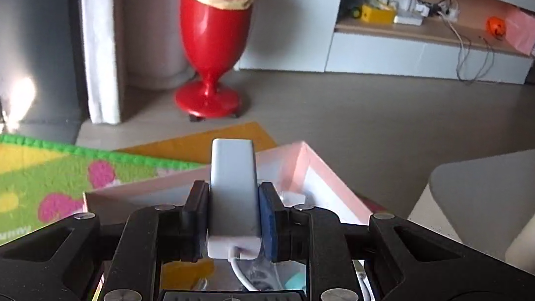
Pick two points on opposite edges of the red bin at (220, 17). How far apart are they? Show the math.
Physical size ≈ 22.8 cm
Opposite edges: (180, 16), (250, 19)
Size in the image = sqrt((250 - 180)^2 + (19 - 16)^2) = 70 px
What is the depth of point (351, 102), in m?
1.615
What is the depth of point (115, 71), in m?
1.174
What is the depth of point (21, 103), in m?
1.183
